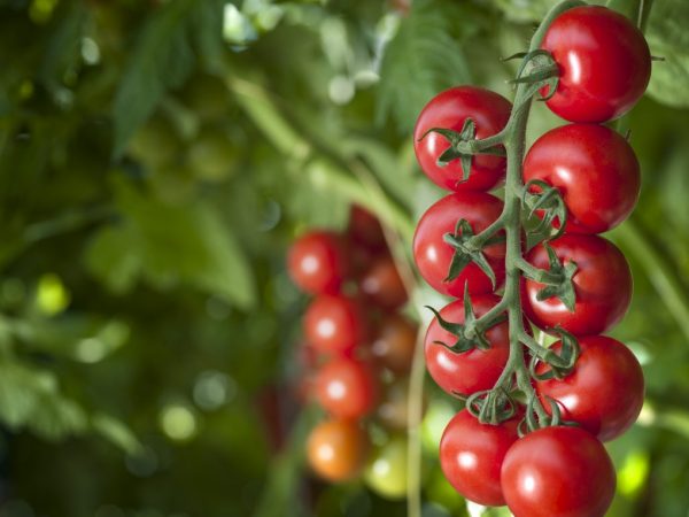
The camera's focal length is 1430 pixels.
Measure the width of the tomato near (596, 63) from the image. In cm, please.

3.5 centimeters

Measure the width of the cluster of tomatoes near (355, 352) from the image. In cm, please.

5.2 centimeters

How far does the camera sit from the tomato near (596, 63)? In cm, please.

43.0 centimeters

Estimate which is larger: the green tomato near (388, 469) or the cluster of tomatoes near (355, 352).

The cluster of tomatoes

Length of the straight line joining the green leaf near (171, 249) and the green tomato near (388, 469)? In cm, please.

17.6 centimeters

